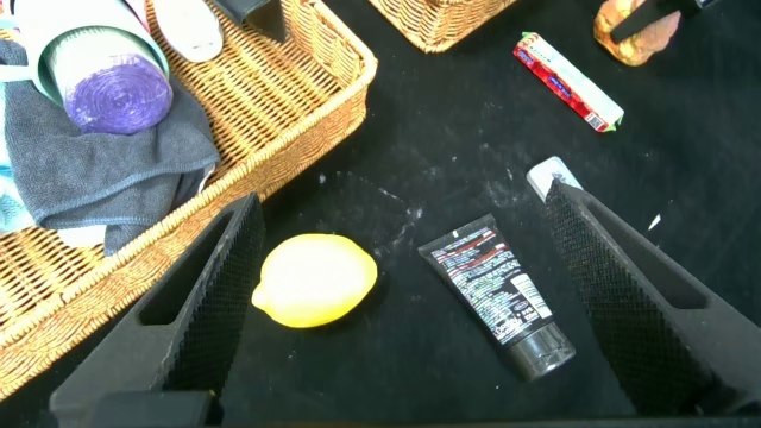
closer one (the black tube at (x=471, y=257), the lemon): the lemon
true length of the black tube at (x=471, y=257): 12.9 cm
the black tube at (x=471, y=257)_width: 5.1 cm
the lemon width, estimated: 6.6 cm
